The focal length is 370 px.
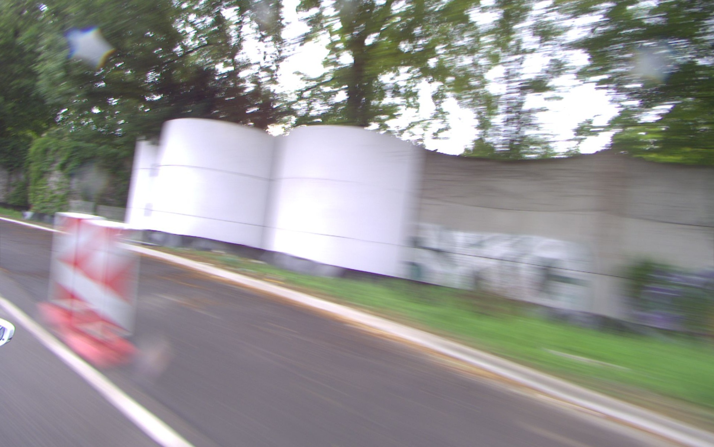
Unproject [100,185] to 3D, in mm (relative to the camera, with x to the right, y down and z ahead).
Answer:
(-13251, -2381, 18869)

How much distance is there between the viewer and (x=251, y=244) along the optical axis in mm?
12112

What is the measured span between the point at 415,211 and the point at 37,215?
1908 centimetres

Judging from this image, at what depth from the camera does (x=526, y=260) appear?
10.8 metres

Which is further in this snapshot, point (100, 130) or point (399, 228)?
point (100, 130)

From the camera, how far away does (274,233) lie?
37.9ft

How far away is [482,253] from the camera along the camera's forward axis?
37.6 feet

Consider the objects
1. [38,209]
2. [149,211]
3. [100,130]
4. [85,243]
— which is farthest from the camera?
[100,130]

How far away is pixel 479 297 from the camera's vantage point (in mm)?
6994

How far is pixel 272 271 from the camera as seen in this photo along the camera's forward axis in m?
8.94

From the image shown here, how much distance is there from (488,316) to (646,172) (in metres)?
6.47

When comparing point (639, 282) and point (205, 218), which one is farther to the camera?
point (205, 218)

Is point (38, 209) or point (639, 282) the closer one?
point (639, 282)

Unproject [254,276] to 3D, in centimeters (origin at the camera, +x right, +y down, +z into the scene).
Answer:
(-240, 95, 846)

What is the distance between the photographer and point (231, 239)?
1186cm

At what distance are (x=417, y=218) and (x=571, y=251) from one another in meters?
4.20

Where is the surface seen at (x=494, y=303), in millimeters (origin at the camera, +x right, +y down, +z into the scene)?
(2566, 1272, 6912)

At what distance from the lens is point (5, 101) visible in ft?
72.3

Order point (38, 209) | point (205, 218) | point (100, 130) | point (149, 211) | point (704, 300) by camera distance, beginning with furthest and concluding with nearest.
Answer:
point (100, 130) > point (38, 209) > point (149, 211) > point (205, 218) > point (704, 300)

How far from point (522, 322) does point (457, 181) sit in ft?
21.4

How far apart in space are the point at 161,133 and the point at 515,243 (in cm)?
1248

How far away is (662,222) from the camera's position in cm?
947

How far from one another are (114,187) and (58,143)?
316 cm
